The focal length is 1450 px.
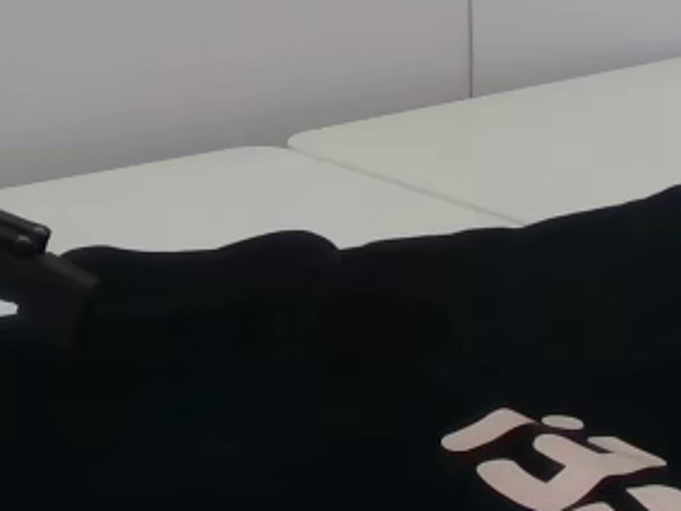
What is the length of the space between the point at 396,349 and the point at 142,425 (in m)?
0.11

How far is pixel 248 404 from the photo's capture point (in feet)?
1.65

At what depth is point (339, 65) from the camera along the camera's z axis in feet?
3.18

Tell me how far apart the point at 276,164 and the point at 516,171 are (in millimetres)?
142

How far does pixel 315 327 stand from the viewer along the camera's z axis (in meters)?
0.56

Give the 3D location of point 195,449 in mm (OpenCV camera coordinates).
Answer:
(-47, 63, 473)

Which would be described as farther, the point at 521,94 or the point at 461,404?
the point at 521,94

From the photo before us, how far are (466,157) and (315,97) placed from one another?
6.31 inches

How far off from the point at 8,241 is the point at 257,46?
491mm

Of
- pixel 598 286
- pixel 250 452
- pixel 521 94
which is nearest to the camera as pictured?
pixel 250 452

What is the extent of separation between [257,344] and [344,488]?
11.5 centimetres

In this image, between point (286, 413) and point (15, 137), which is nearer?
point (286, 413)

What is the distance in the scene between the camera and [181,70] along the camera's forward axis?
0.91 m

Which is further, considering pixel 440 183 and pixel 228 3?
pixel 228 3

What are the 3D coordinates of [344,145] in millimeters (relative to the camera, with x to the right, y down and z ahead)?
(2, -68, 887)

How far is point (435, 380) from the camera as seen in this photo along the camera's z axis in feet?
1.71

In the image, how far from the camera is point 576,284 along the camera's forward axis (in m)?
0.61

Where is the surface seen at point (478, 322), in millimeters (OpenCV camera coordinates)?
(54, 26, 571)

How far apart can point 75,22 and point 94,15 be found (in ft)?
0.04

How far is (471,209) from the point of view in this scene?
2.427ft

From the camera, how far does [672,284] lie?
607mm

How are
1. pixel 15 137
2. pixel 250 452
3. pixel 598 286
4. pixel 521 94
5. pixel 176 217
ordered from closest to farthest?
pixel 250 452 < pixel 598 286 < pixel 176 217 < pixel 15 137 < pixel 521 94

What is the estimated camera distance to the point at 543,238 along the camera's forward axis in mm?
671
